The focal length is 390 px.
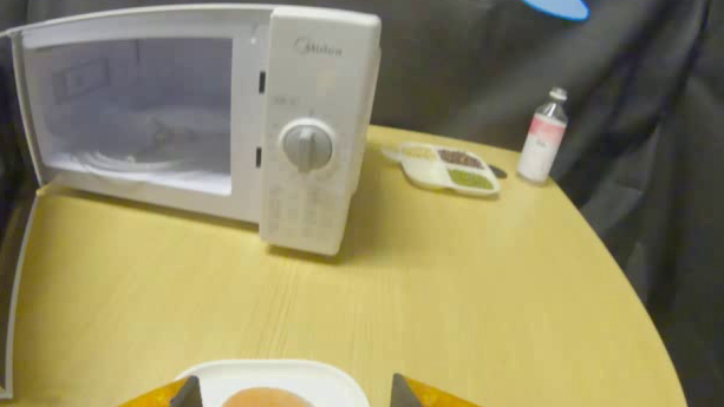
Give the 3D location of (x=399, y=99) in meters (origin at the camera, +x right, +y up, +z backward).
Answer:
(0.082, 0.239, -0.741)

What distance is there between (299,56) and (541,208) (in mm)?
476

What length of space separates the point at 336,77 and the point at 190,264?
0.750 feet

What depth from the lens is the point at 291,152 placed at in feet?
0.976

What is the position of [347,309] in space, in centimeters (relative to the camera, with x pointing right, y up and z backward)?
(-1.0, -10.4, -31.4)

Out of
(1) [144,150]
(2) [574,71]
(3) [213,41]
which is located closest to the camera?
(3) [213,41]

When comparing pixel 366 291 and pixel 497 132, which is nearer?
pixel 366 291

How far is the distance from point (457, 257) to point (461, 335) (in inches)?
4.81

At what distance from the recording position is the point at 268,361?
24.1 centimetres

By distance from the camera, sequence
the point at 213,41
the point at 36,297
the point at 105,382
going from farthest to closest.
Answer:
the point at 213,41 > the point at 36,297 > the point at 105,382

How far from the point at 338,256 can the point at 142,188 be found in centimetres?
22.9

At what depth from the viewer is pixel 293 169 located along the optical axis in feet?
1.018

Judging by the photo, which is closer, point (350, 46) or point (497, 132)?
point (350, 46)

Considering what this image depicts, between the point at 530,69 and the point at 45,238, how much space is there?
2.889 feet

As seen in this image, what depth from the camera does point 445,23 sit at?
0.646 metres

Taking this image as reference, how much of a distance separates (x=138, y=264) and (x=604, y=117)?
96.1cm

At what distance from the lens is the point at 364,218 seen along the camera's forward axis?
1.464ft

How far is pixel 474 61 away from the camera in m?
0.693

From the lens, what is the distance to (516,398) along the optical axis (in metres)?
0.253

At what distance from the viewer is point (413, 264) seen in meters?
0.386

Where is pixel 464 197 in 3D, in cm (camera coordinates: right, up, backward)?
(15.3, 1.1, -54.5)

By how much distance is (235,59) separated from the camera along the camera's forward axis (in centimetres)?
29.2

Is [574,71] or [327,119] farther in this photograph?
[574,71]
